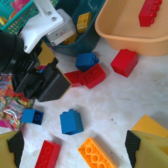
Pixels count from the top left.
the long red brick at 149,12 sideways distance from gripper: Right 15 cm
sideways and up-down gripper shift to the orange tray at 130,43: Right 10 cm; up 3 cm
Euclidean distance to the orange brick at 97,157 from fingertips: 16 cm
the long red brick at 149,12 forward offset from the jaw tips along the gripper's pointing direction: 23 cm
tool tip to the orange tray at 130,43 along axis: 18 cm
